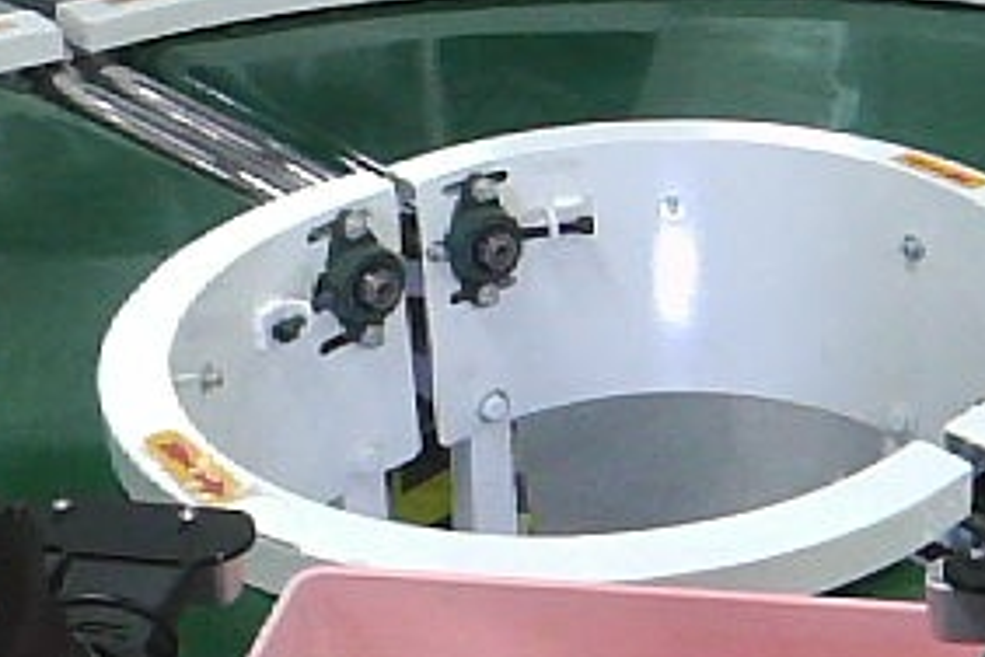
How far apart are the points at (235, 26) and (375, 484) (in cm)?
61.8
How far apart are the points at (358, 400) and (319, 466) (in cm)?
5.6
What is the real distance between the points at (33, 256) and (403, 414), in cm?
29.1
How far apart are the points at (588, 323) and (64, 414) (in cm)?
46.9
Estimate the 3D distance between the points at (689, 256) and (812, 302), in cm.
10.5
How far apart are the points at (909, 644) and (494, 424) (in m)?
0.741
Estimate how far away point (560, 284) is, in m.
1.381
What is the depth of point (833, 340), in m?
1.381
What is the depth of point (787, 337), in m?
1.402
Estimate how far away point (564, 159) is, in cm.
134.0
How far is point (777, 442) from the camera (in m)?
2.430
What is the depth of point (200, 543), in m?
0.547
